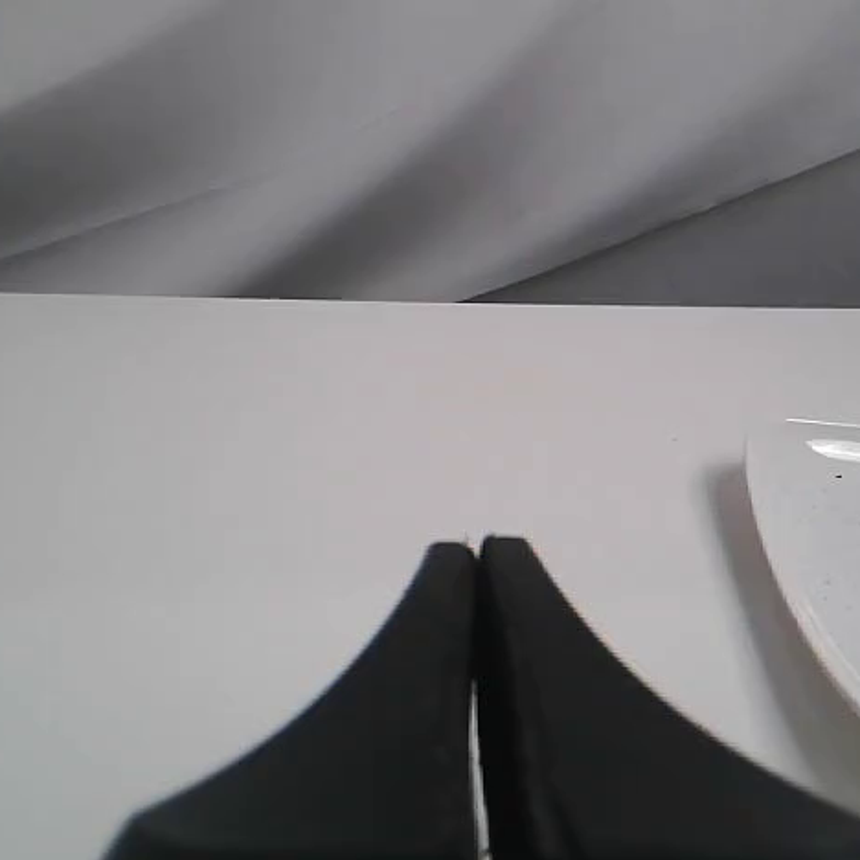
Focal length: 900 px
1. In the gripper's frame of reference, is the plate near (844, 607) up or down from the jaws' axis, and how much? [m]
down: 0.133 m
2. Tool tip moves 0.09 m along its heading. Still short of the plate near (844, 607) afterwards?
yep
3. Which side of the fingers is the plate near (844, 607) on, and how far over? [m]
right: 0.148 m
